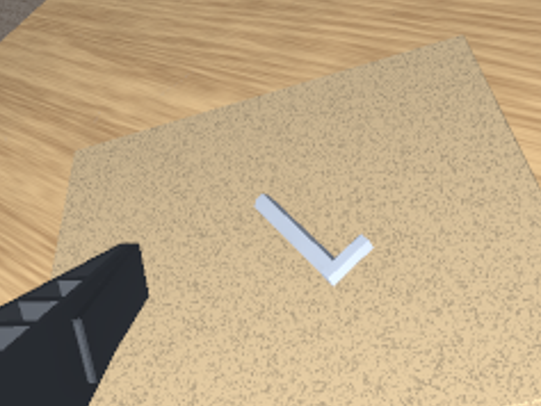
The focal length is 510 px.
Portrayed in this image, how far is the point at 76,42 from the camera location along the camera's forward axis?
41.6 cm

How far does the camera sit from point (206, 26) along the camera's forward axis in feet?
1.221

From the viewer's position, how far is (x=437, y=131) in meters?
0.215

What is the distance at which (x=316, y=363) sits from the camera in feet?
0.602

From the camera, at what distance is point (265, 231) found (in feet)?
0.721

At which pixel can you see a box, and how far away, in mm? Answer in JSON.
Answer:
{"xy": [291, 336], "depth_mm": 192}

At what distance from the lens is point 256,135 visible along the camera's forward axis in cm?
25.1

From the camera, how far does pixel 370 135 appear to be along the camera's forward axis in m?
0.227

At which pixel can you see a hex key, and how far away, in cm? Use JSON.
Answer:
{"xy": [311, 245], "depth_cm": 20.0}
